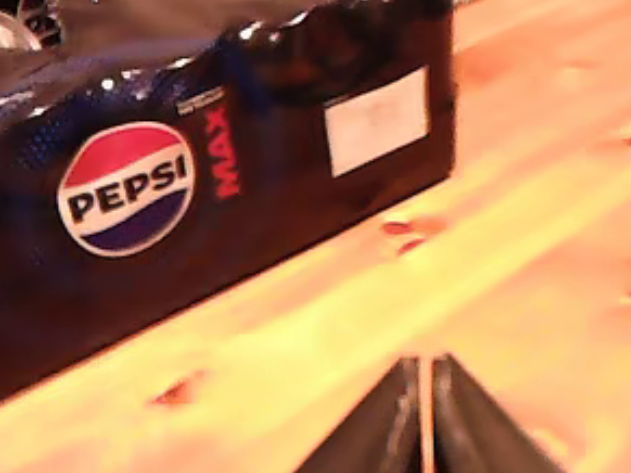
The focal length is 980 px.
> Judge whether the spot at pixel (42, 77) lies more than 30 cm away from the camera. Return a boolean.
True
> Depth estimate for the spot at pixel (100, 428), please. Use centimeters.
~39.9 cm
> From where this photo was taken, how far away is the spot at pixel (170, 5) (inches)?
~17.3 in
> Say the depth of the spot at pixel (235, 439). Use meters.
~0.390 m
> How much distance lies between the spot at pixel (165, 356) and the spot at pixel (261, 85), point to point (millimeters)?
~123 mm
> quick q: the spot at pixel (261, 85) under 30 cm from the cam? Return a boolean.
False
